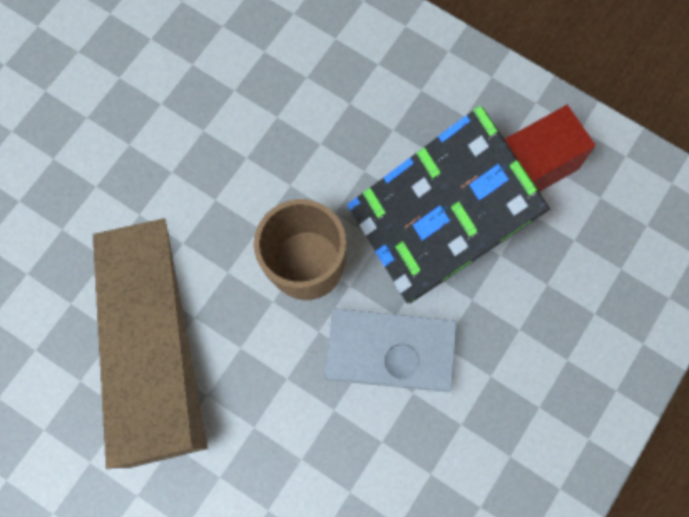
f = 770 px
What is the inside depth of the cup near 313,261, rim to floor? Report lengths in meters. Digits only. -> 0.067
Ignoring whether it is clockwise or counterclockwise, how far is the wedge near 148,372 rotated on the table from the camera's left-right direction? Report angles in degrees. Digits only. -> 77
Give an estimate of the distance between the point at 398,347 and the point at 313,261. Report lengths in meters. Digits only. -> 0.108
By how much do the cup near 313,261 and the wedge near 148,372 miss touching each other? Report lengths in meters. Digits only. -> 0.080
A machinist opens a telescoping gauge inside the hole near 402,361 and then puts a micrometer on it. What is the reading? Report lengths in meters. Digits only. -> 0.030
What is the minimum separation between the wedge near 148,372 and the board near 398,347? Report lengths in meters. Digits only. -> 0.109
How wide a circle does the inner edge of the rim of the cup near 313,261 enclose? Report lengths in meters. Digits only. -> 0.065
